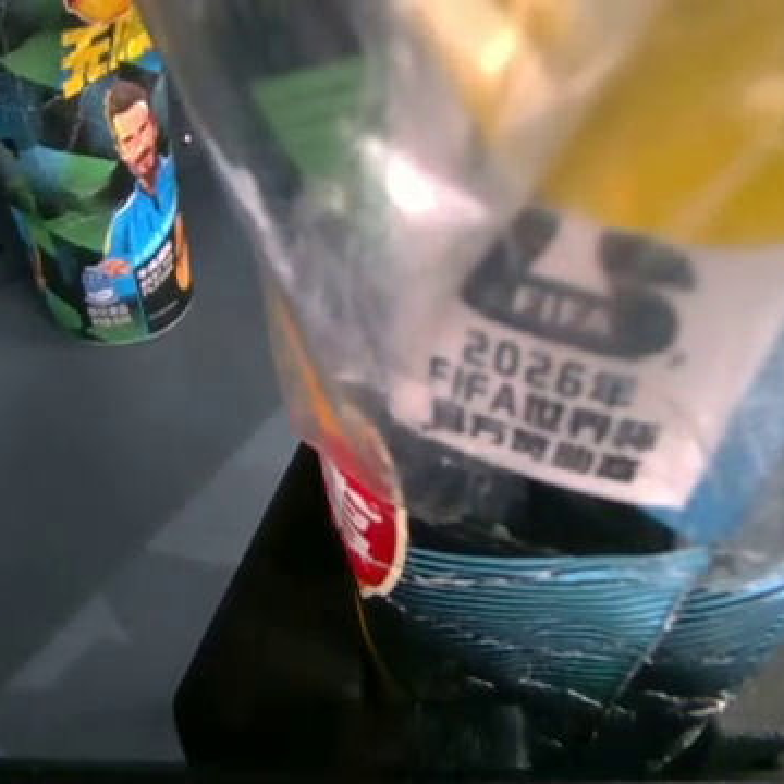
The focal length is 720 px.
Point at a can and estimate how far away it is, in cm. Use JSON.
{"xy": [59, 66], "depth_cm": 22.9}
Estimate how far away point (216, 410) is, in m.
0.30
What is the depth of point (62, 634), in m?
0.23
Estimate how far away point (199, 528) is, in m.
0.26
